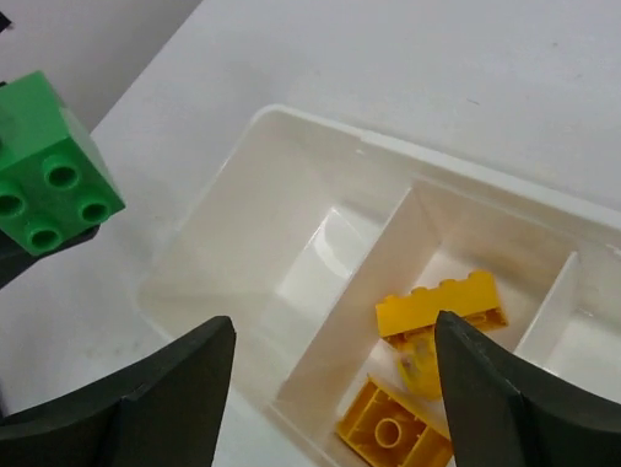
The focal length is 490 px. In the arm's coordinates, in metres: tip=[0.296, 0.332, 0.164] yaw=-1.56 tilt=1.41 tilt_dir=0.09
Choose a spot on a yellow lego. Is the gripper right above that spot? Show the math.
Yellow lego: at (385, 428)
Spot straight below the gripper: (450, 414)
Gap right in the picture ≈ -0.022 m
Gap up in the picture ≈ -0.012 m
Picture right, in the arm's axes = (cos(yaw), sin(yaw)) = (cos(-1.56), sin(-1.56)) = (0.011, -1.000)
Picture up, in the arm's axes = (-sin(yaw), cos(yaw)) = (1.000, 0.011)
Move = gap right * picture right + gap up * picture up = -0.022 * (0.011, -1.000) + (-0.012) * (1.000, 0.011) = (-0.012, 0.022) m
Target = tip + move = (0.296, 0.332) + (-0.012, 0.022) = (0.284, 0.354) m
Length of the move = sqrt((-0.012)^2 + 0.022^2) = 0.025 m
Lined up (within 0.02 m)? 0.025 >= 0.02, so no
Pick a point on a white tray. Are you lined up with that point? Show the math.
White tray: at (328, 216)
Spot straight below the gripper: (450, 414)
Gap right in the picture ≈ -0.071 m
Gap up in the picture ≈ 0.143 m
Picture right, in the arm's axes = (cos(yaw), sin(yaw)) = (cos(-1.56), sin(-1.56)) = (0.011, -1.000)
Picture up, in the arm's axes = (-sin(yaw), cos(yaw)) = (1.000, 0.011)
Move = gap right * picture right + gap up * picture up = -0.071 * (0.011, -1.000) + 0.143 * (1.000, 0.011) = (0.142, 0.073) m
Target = tip + move = (0.296, 0.332) + (0.142, 0.073) = (0.438, 0.405) m
Length of the move = sqrt(0.142^2 + 0.073^2) = 0.160 m
Lined up (within 0.02 m)? 0.160 >= 0.02, so no
